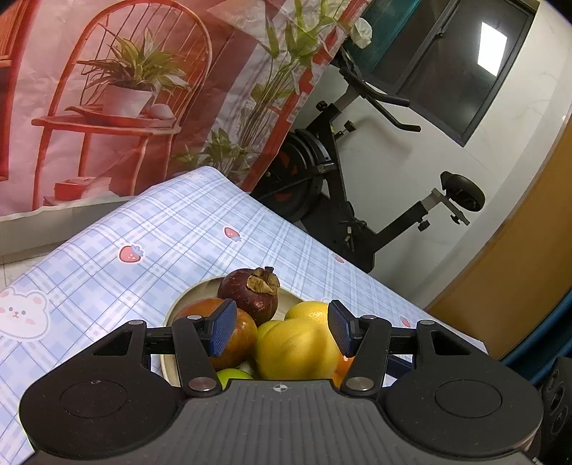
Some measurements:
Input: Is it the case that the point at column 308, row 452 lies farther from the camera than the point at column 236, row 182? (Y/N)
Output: N
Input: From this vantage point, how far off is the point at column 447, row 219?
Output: 113.8 cm
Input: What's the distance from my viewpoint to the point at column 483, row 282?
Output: 59.0 cm
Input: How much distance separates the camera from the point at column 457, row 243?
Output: 113.0 cm
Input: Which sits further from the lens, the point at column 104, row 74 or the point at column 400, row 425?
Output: the point at column 104, row 74
